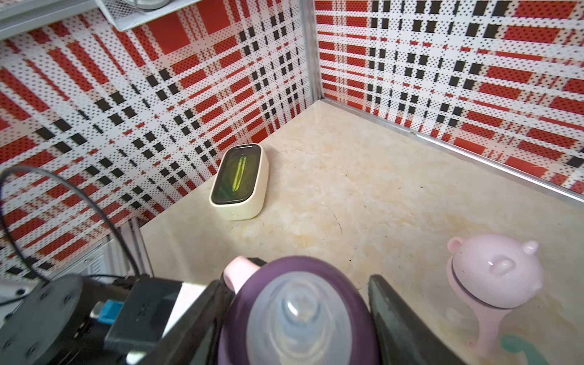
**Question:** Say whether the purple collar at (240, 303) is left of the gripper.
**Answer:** yes

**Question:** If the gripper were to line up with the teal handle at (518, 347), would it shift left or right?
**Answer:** right

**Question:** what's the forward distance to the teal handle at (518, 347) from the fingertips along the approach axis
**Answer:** 7 centimeters

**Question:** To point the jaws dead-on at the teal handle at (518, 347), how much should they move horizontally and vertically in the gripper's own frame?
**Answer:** right 25 centimeters and down 17 centimeters

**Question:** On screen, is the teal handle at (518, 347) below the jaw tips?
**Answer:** yes

